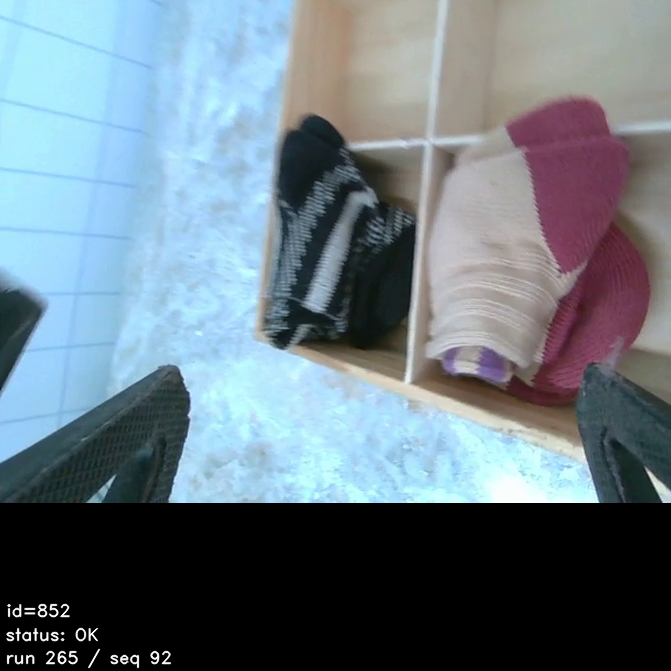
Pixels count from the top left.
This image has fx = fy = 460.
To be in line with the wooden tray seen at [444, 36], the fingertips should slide 3 cm right.
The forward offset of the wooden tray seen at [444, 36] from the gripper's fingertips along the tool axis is 15 cm.
